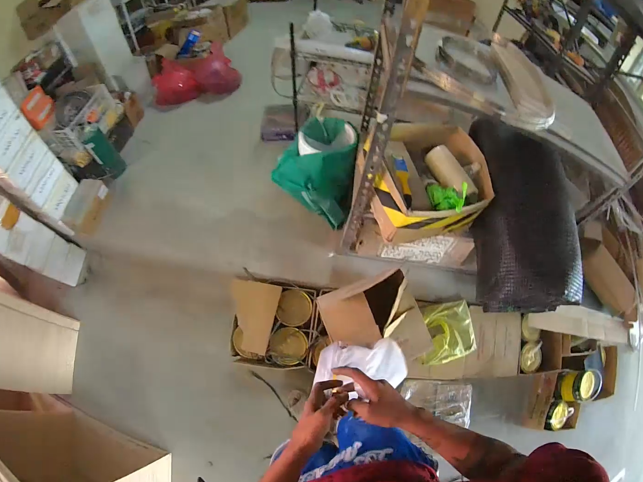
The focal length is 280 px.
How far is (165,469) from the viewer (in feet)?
2.81

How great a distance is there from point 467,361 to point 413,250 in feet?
1.88

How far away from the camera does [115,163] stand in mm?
1333

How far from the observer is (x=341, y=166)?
1143 mm

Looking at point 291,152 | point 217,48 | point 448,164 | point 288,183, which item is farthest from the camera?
point 217,48

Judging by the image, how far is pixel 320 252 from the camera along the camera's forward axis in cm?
129.4

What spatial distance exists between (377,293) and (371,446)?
0.56 meters

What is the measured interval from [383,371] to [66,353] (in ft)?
6.21

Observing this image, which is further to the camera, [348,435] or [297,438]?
[348,435]

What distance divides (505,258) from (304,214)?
91.0cm

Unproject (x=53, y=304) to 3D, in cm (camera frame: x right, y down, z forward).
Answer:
(-187.5, 44.5, 127.7)

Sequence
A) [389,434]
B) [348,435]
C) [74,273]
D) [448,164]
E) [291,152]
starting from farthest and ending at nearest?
1. [74,273]
2. [291,152]
3. [448,164]
4. [348,435]
5. [389,434]

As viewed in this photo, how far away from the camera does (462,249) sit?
1120 mm

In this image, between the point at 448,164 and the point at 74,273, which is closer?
the point at 448,164

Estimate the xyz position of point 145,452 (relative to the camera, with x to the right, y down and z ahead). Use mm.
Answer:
(-835, 1031, 880)

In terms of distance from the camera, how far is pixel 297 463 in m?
0.35

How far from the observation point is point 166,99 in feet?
4.98

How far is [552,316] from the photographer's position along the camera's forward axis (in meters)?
1.12

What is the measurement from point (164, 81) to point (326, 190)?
149.3cm

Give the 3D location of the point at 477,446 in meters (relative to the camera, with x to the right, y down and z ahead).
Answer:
(0.263, 0.331, 0.317)

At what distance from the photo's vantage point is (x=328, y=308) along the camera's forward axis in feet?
3.10

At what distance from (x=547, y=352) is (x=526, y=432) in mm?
450

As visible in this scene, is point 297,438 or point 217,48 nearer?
point 297,438
